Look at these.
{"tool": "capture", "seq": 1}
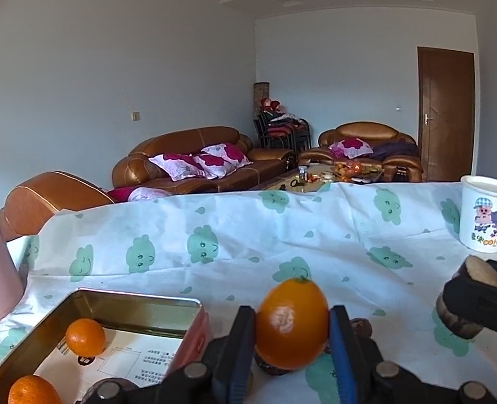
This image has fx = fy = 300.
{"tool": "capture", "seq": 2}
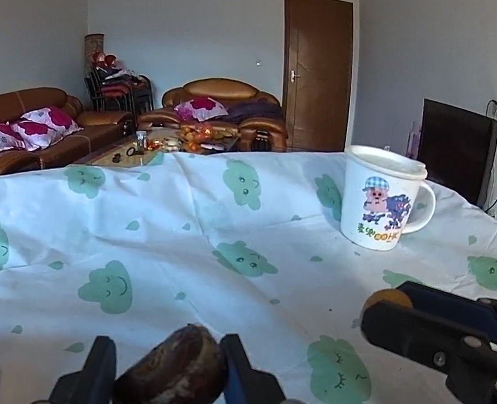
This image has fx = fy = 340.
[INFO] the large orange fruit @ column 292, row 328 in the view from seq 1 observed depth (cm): 10
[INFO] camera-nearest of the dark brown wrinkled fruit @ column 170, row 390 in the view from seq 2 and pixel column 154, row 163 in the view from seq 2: dark brown wrinkled fruit @ column 170, row 390 in the view from seq 2
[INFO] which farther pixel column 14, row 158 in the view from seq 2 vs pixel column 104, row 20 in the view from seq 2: pixel column 104, row 20 in the view from seq 2
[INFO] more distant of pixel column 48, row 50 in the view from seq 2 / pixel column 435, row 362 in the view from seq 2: pixel column 48, row 50 in the view from seq 2
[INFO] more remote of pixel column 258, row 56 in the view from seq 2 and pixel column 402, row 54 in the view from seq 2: pixel column 258, row 56 in the view from seq 2
